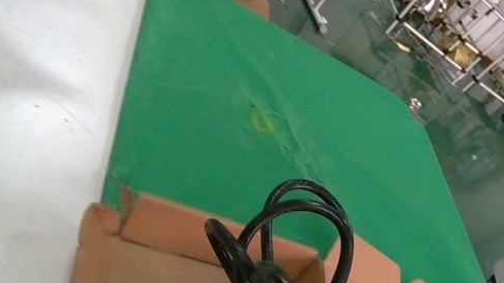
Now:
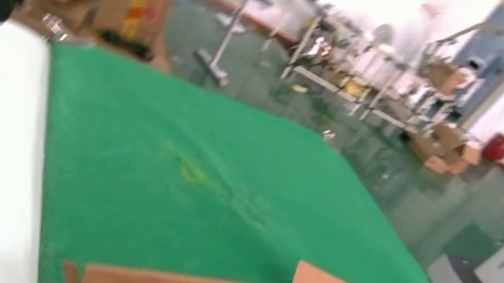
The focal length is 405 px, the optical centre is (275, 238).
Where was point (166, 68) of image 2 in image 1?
[265, 7]
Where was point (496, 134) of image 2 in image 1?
out of view
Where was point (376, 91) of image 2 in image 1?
[488, 61]
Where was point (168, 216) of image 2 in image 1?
[229, 160]
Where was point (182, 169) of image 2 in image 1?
[253, 115]
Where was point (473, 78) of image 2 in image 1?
out of view
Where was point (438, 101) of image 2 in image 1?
out of view
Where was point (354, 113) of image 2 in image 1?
[457, 83]
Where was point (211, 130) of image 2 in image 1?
[291, 80]
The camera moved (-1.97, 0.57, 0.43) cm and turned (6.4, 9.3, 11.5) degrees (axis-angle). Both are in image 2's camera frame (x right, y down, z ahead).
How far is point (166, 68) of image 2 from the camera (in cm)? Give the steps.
Same point in image 1: (265, 7)
Lens distortion: small
Without the rotation = (265, 7) rotated by (-6.4, -9.3, -11.5) degrees = (161, 71)
Disparity in x = 161 - 166 = -5 px, too small to triangulate
Estimated depth ≈ 157.1 cm
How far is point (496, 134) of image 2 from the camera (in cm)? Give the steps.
Same point in image 1: out of view, so can't triangulate
Estimated depth ≈ 591.7 cm
